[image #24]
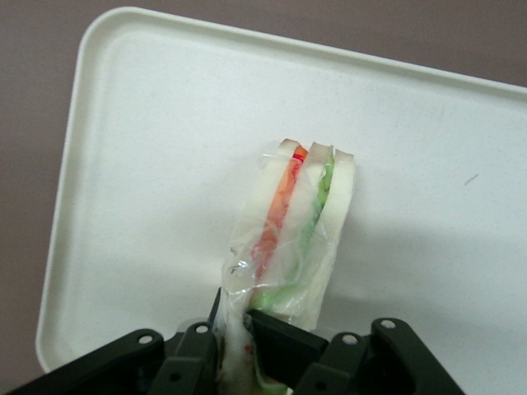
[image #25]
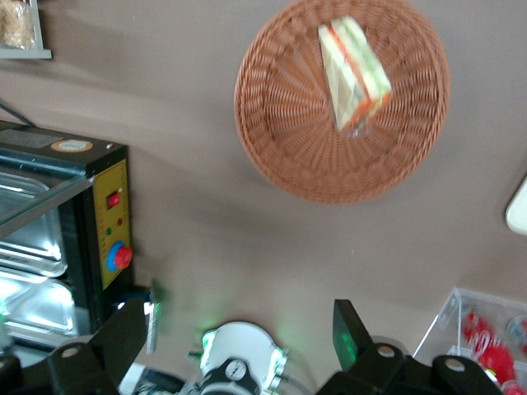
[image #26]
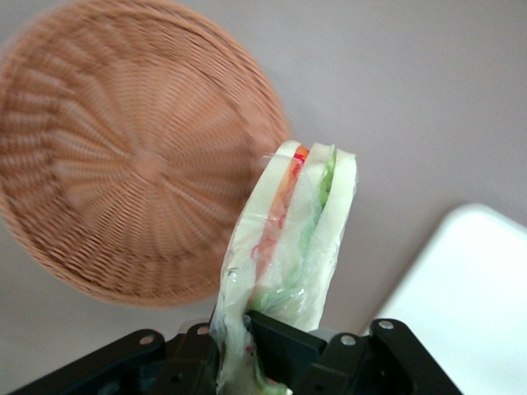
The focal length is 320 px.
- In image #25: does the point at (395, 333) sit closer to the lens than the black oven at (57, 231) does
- Nope.
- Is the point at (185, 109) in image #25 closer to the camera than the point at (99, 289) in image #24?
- Nope.
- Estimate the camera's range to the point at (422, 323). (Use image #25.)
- 64.6 cm.
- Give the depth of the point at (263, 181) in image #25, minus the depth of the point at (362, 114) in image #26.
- 23.5 cm.
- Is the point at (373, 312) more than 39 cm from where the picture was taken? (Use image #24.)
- Nope.
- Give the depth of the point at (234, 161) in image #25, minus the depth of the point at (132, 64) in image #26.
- 24.9 cm.
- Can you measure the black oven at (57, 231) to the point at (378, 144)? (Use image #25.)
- 54.7 cm.
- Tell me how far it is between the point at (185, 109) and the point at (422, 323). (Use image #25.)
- 61.6 cm.
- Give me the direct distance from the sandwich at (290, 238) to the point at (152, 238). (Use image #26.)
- 26.2 cm.
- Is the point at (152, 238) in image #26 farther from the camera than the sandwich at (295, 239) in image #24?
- Yep.
